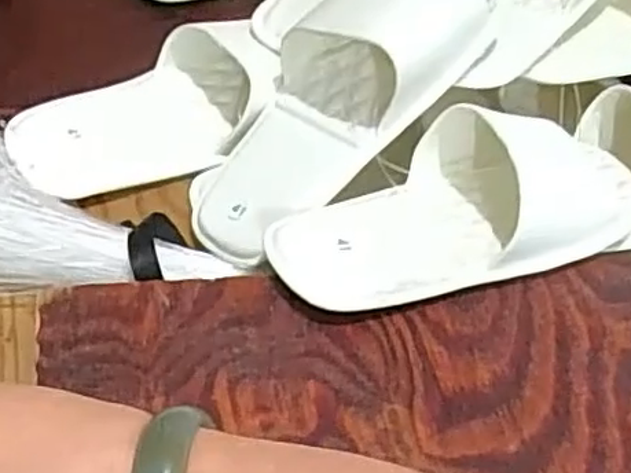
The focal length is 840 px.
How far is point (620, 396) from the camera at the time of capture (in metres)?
0.41

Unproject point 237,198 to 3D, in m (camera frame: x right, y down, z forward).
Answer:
(-0.046, -0.022, 0.494)

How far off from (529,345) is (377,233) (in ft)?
0.32

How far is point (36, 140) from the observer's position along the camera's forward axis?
517mm

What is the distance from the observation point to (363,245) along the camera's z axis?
0.44 meters

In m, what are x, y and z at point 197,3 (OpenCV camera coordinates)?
(-0.096, -0.188, 0.683)

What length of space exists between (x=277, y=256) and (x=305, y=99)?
0.13 meters

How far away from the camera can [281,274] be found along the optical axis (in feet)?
1.39

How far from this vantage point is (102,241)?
0.47 metres

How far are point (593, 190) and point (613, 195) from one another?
1.8 centimetres

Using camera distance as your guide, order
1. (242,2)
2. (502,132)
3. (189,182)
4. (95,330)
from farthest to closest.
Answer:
(242,2) > (189,182) > (502,132) > (95,330)

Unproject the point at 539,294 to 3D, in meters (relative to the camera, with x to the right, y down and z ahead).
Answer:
(0.118, 0.031, 0.453)

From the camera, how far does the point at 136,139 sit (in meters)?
0.54

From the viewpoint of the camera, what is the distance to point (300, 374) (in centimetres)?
39.2

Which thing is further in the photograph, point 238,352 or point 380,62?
point 380,62

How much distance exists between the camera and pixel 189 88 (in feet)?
1.90

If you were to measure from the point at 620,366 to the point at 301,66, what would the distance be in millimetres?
252

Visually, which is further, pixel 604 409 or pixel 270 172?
pixel 270 172

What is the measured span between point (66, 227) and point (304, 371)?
16.6cm

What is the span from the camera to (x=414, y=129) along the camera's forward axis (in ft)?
1.59

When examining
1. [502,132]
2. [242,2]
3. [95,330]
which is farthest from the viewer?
[242,2]

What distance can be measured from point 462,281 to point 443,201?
0.06 meters

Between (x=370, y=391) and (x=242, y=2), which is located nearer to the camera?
(x=370, y=391)
